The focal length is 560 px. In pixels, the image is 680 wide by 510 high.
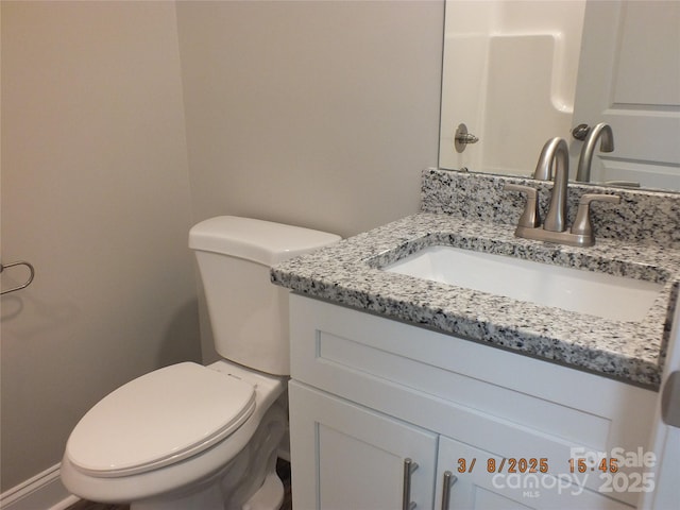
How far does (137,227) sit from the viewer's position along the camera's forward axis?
1.74m

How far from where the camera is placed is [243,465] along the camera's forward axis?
5.17 ft

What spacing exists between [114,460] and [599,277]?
105 centimetres

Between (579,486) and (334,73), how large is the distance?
3.59 feet

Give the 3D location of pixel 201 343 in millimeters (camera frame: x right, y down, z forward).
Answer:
(-509, 326, 2055)

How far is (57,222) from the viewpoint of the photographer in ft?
5.03

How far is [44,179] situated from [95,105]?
25 centimetres

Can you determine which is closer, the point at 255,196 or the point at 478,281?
the point at 478,281

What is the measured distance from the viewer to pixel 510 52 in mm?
1234

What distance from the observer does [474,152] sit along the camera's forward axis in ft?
4.32

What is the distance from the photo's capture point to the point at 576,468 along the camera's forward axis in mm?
776

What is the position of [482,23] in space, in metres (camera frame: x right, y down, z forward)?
(0.32, -0.52, 1.25)

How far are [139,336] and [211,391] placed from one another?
1.76 ft

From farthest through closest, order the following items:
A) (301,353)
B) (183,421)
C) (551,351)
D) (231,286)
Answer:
(231,286)
(183,421)
(301,353)
(551,351)

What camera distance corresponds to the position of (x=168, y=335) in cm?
192

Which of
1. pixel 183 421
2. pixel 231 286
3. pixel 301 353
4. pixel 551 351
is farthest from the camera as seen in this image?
pixel 231 286

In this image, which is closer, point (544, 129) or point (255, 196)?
point (544, 129)

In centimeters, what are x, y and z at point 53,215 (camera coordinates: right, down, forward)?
(-78, -11, 152)

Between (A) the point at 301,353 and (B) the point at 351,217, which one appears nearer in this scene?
(A) the point at 301,353

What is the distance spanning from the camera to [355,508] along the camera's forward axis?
1081mm

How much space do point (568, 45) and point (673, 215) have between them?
1.32 feet

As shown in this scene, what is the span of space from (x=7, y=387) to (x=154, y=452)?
1.90ft

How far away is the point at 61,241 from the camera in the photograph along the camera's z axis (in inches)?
61.1
